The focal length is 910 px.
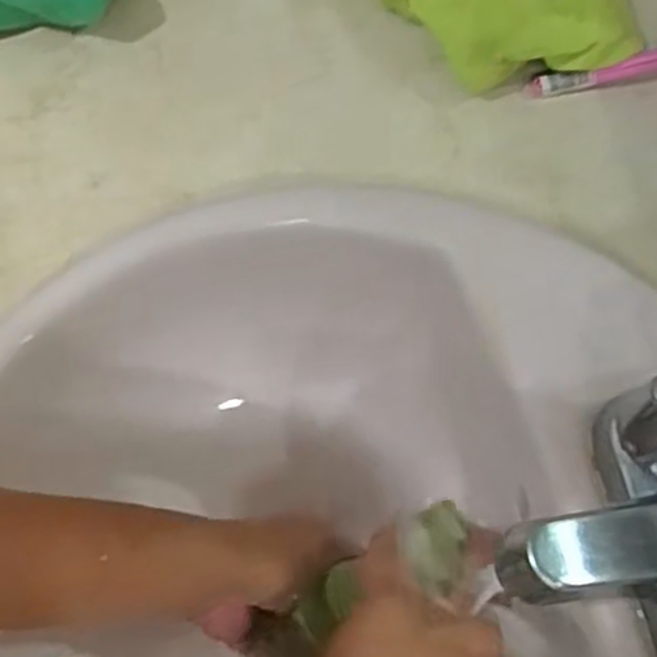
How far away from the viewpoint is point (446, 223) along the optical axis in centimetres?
49.0

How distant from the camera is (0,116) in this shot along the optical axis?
53.4 centimetres

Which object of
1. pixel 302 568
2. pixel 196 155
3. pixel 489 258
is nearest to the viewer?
pixel 302 568

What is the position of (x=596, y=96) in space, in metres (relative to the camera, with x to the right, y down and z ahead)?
(0.161, -0.140, 0.557)

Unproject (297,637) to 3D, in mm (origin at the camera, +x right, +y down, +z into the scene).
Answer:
(-16, 151, 443)

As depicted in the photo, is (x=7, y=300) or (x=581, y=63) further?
(x=581, y=63)

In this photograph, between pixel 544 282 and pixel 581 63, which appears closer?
pixel 544 282

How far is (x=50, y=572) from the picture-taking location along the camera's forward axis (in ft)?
1.185

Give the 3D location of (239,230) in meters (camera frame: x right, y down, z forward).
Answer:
(-0.049, -0.053, 0.491)

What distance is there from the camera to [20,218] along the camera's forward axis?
507mm

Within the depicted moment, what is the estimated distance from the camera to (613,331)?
0.461 m

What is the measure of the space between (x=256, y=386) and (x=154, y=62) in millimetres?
211

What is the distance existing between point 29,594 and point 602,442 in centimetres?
26.7

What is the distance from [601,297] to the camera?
466 mm

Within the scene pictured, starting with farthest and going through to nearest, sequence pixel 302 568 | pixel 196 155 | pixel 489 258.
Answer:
pixel 196 155 → pixel 489 258 → pixel 302 568

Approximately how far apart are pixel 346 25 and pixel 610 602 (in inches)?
14.58

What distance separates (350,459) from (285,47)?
0.846ft

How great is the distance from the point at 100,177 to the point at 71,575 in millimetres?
245

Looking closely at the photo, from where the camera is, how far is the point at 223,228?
0.491 metres

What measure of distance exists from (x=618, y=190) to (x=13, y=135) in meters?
0.355

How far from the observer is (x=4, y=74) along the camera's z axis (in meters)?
0.553

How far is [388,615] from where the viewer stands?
1.254 ft

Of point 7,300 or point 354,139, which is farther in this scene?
point 354,139
